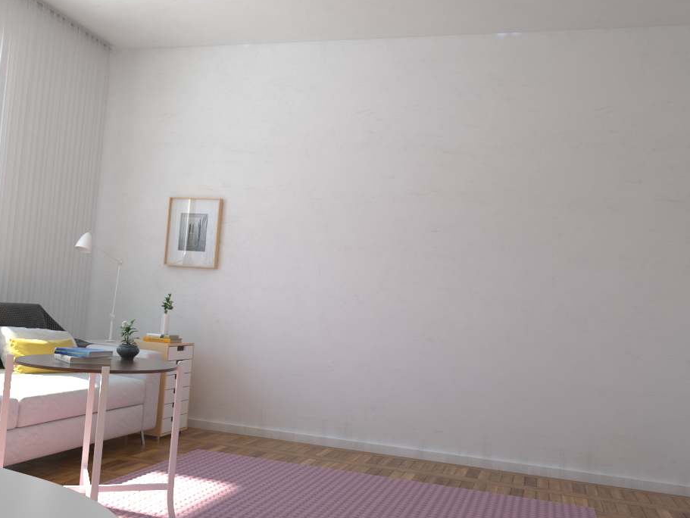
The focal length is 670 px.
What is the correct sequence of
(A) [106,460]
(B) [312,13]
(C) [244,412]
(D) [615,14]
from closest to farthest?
(A) [106,460]
(D) [615,14]
(B) [312,13]
(C) [244,412]

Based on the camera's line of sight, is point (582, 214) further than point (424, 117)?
No

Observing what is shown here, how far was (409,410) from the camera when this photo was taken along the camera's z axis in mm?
4531

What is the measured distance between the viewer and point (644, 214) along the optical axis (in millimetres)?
4228

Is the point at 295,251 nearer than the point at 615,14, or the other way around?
the point at 615,14

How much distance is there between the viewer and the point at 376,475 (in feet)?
12.9

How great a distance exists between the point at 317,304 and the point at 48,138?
2.22 meters

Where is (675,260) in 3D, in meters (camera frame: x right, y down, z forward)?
(2.05, 0.01, 4.15)

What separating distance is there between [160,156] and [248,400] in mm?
2011

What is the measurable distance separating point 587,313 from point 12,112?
12.9 ft

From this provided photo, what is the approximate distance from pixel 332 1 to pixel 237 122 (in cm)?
123

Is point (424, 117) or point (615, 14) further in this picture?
point (424, 117)

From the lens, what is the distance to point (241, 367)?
4.91 meters

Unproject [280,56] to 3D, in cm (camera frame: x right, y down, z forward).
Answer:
(-48, -151, 506)

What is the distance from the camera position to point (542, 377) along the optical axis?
14.1 feet

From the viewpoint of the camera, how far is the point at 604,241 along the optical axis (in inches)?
169

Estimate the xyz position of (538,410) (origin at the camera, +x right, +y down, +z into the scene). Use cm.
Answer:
(125, 97, 429)

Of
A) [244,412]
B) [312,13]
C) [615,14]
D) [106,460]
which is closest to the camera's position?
[106,460]

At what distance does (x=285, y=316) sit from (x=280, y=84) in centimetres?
172

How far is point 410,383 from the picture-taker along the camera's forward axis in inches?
179

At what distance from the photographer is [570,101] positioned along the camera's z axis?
4.43 meters

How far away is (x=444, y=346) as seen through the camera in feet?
14.8

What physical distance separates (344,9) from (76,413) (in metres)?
2.96
